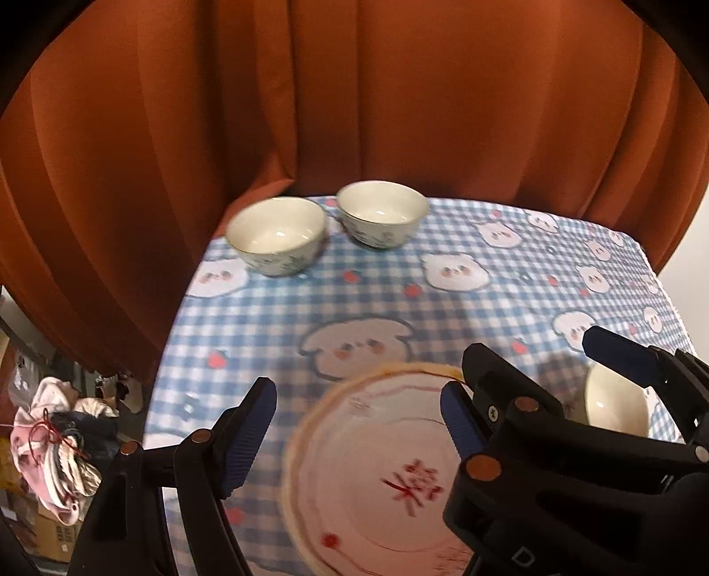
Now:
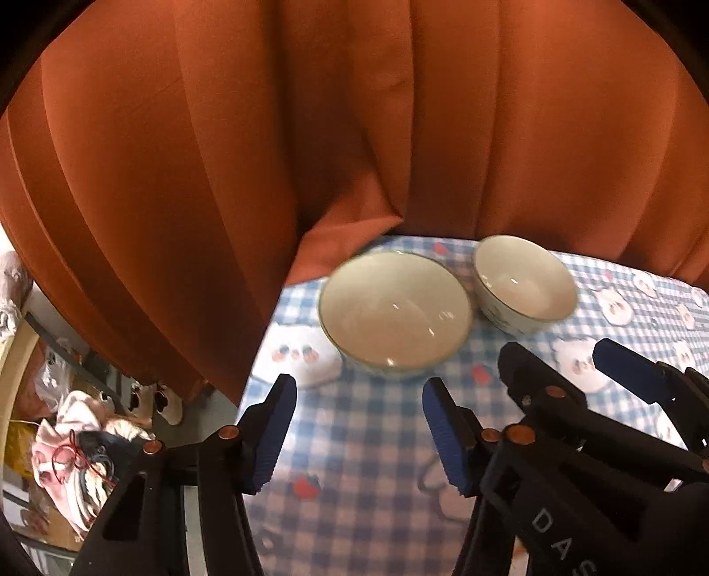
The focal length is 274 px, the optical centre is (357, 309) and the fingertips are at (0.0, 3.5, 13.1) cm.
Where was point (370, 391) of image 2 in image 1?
[265, 291]
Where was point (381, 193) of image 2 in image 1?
[279, 164]
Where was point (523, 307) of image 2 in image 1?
[379, 222]
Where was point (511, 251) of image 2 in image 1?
[371, 190]
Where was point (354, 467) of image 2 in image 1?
[251, 340]
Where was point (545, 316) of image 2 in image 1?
[395, 224]
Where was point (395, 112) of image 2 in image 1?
[282, 105]
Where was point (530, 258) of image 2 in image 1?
[388, 192]
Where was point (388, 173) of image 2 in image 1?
[281, 149]
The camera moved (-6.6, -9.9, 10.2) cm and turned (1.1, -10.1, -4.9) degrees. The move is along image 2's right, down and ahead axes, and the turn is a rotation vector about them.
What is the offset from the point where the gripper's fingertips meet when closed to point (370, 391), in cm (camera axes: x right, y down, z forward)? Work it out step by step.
In image 1: (265, 291)
Lens distortion: small
Without the rotation = (265, 291) rotated by (-1.1, 10.1, 4.9) degrees = (318, 291)
Parallax in y = 291 - 391 = -100 px
Pixels from centre = 291 - 309 = -18 px
Depth = (focal length × move down - pixels from centre × move ahead) / parallax = (274 × (-9.9) - (-18) × 10.2) / (-100) = (-2712.6 - (-183.6)) / (-100) = -2529 / (-100) = 25.3 cm
Right of the camera ≈ 1.2 cm
Down from the camera ≈ 7.8 cm
Offset = (right, down, depth) - fingertips = (1.2, 7.8, 25.3) - (0.0, 3.5, 13.1) = (1.2, 4.3, 12.2) cm
Is that point where the fingertips would close? no
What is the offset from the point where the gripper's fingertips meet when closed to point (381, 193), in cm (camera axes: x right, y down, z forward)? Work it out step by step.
In image 1: (279, 164)
Lens distortion: too large to triangulate
Estimated depth ≈ 29.9 cm
Right of the camera ≈ 2.8 cm
Down from the camera ≈ -13.6 cm
Offset = (right, down, depth) - fingertips = (2.8, -13.6, 29.9) - (0.0, 3.5, 13.1) = (2.8, -17.1, 16.8) cm
Is that point where the fingertips would close? no
